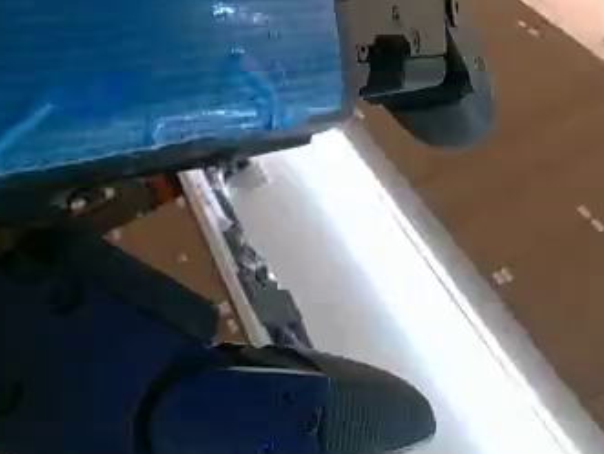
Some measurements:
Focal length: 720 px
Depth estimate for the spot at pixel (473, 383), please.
approx. 2.06 m
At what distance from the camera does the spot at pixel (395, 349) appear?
approx. 2.27 m
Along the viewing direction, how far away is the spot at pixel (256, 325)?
approx. 2.22 m
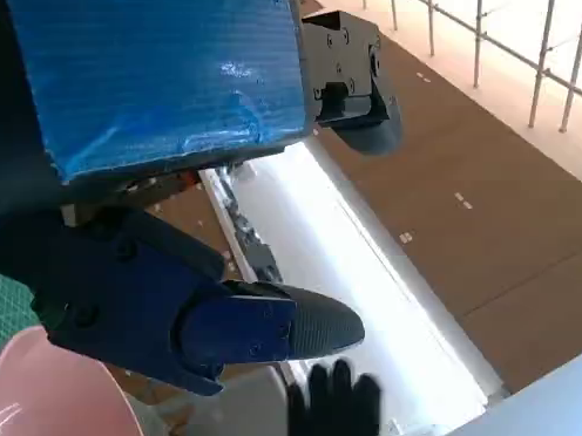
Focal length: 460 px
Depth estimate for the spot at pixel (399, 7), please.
approx. 3.76 m
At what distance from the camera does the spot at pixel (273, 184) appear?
approx. 2.91 m
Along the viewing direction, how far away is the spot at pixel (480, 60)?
approx. 3.18 m
